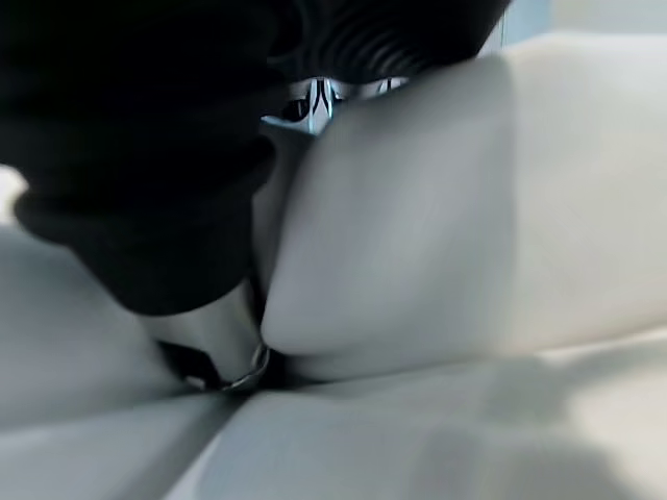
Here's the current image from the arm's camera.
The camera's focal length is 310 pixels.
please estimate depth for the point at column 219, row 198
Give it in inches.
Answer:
2.4
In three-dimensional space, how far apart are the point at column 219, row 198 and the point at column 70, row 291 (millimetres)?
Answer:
53
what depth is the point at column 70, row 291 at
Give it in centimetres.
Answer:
8.1
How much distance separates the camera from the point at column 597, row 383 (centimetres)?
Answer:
8.4
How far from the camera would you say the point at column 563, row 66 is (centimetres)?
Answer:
8.0
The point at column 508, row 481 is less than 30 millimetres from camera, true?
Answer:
no
